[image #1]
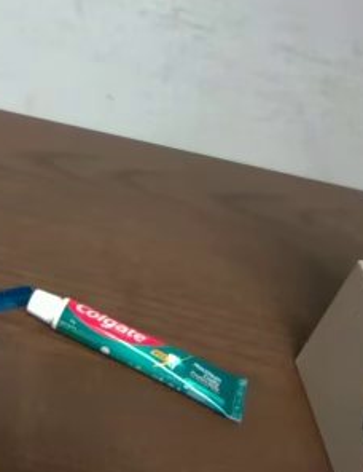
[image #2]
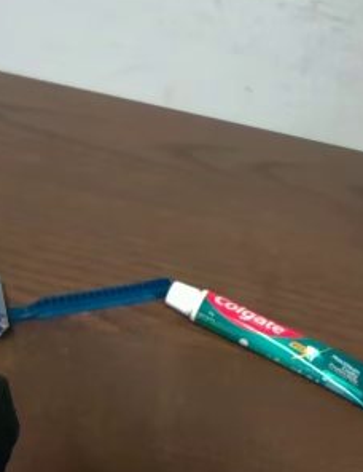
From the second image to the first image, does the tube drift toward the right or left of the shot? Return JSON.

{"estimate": "left"}

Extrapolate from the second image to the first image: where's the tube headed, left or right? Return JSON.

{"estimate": "left"}

